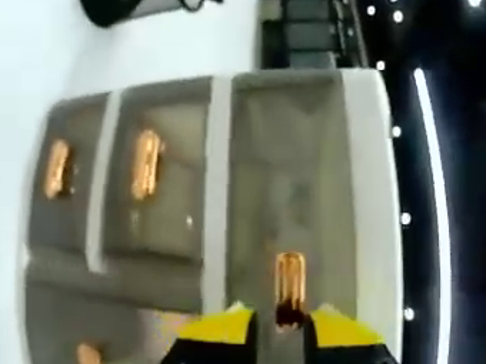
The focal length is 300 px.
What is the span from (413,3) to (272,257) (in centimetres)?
479.0

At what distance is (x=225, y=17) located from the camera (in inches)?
27.21

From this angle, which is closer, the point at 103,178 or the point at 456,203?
the point at 103,178

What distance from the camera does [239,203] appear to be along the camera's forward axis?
0.460ft

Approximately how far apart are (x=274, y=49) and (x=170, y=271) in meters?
5.543

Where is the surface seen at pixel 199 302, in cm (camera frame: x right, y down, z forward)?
(-2.2, 5.6, 13.4)

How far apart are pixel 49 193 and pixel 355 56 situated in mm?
5564

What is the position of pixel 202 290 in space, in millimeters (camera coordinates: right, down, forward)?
(-20, 50, 134)

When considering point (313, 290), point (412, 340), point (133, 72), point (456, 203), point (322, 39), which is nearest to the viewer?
point (313, 290)

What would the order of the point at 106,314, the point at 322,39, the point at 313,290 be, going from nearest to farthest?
the point at 313,290, the point at 106,314, the point at 322,39

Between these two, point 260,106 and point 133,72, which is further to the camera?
point 133,72

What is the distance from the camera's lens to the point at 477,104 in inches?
92.14

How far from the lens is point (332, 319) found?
3.79 inches

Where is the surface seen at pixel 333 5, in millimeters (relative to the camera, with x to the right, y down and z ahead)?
(1545, -3210, 4615)

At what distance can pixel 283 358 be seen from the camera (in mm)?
118

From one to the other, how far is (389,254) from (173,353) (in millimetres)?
97

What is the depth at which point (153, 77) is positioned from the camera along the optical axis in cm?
36.4

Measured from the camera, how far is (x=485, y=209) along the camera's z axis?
7.471 feet

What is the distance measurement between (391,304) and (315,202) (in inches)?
2.33

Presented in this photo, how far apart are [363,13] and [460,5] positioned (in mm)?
2445

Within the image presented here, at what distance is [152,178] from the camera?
0.499 feet

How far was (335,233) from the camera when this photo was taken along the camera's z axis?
0.127 metres

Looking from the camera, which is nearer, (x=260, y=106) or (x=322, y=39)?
(x=260, y=106)
